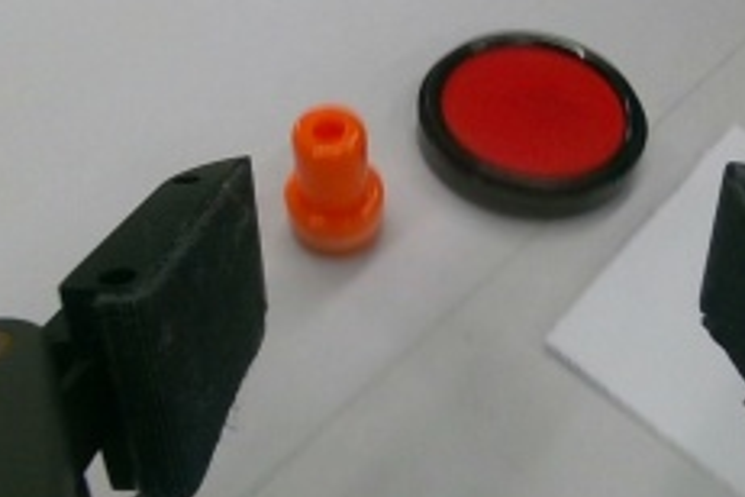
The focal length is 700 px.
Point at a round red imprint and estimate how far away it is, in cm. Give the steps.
Location: (530, 104)
Edge pixels: (443, 111), (624, 111)
Apparent size = 624 - 443 = 181 px
Actual size ≈ 5.5 cm
Distance = focal length × actual size / apparent size = 700 × 5.5 / 181 = 21.3 cm
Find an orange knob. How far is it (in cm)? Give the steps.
Location: (337, 195)
Edge pixels: (333, 108), (333, 253)
Apparent size = 253 - 108 = 145 px
Actual size ≈ 3.8 cm
Distance = focal length × actual size / apparent size = 700 × 3.8 / 145 = 18.3 cm
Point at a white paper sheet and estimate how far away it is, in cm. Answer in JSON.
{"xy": [627, 337], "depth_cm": 18.1}
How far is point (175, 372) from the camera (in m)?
0.080
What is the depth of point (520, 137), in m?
0.203
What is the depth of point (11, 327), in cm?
7.6
